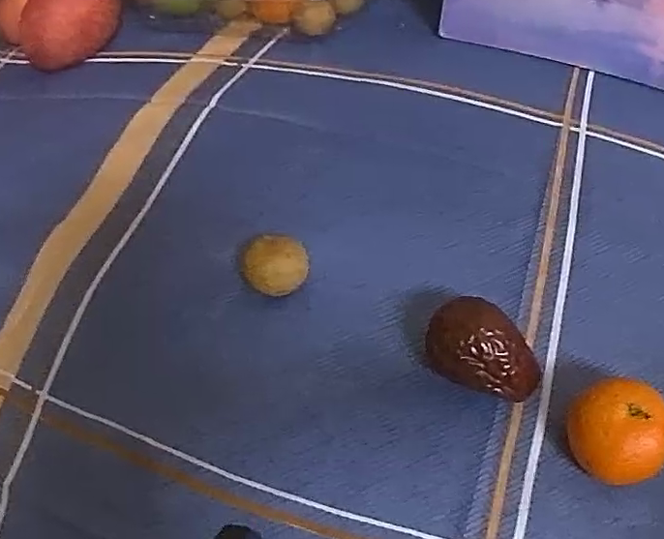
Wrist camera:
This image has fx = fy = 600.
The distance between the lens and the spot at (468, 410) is twenty-one centimetres.
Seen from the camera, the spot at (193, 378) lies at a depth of twenty-three centimetres.
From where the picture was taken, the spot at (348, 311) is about twenty-four centimetres away.
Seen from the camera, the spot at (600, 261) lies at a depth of twenty-four centimetres.
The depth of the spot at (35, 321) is twenty-five centimetres.
